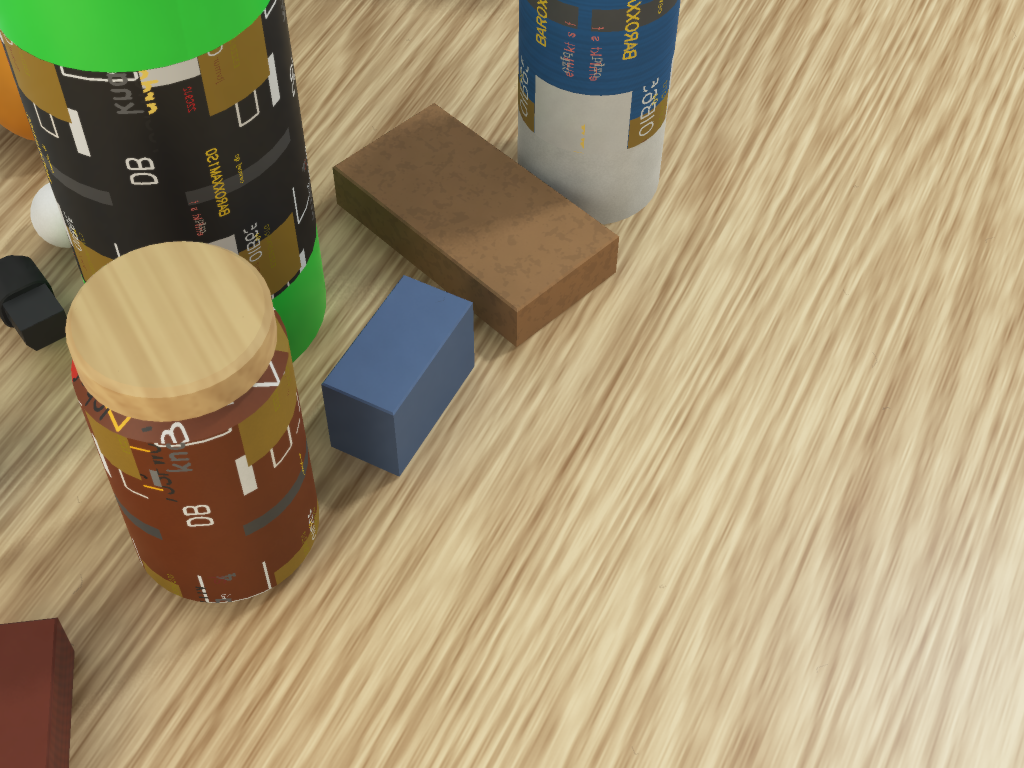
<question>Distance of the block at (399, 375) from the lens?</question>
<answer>Close to 0.504 m.</answer>
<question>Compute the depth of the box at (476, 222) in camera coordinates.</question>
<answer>About 0.570 m.</answer>
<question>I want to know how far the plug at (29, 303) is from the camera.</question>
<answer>About 0.551 m.</answer>
